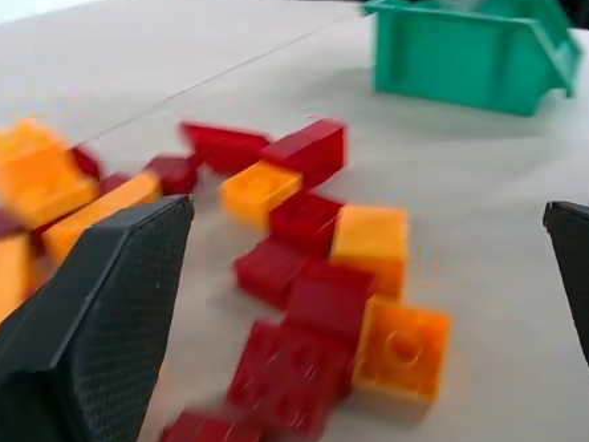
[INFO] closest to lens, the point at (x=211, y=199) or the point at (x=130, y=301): the point at (x=130, y=301)
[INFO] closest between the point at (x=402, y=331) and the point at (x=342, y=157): the point at (x=402, y=331)
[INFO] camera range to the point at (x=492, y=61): 0.398 m
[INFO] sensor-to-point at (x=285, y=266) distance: 0.237 m
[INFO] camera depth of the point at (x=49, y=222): 0.258 m
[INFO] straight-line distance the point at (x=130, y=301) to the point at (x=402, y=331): 0.138 m
